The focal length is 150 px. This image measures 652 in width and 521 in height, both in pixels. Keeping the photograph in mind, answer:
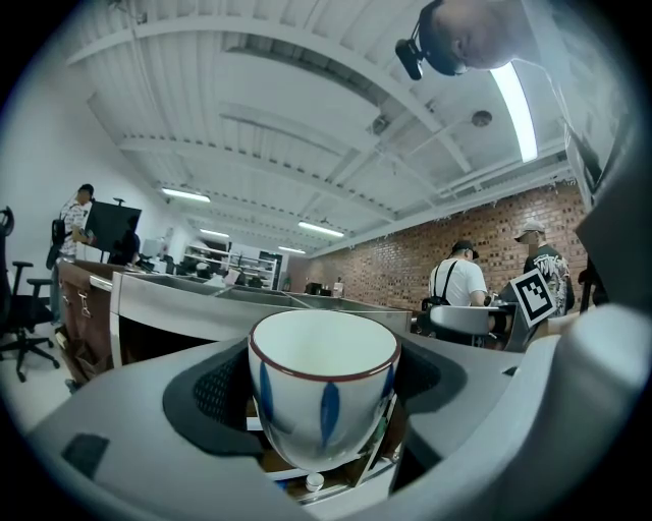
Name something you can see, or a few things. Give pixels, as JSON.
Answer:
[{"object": "white cup", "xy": [324, 377]}]

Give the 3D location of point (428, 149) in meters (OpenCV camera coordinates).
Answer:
(1.363, -1.421, 1.520)

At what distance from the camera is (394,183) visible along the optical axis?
2.381 metres

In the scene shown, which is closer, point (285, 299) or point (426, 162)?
point (285, 299)

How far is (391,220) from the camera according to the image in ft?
10.928

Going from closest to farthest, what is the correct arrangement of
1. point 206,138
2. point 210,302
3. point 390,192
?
point 210,302 < point 206,138 < point 390,192

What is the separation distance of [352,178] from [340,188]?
354mm

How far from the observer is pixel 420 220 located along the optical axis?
8.938ft

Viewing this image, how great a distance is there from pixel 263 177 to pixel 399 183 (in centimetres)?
250.8

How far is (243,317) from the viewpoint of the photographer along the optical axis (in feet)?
0.881

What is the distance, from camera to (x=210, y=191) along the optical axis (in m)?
3.211

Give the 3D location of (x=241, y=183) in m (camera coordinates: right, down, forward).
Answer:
(-1.738, -1.587, 2.867)

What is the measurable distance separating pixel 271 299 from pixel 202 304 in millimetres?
258

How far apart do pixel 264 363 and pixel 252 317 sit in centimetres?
25.8

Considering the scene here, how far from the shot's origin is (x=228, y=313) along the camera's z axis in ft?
0.845

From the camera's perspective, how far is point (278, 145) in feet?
6.117

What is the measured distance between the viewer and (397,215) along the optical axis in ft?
10.907
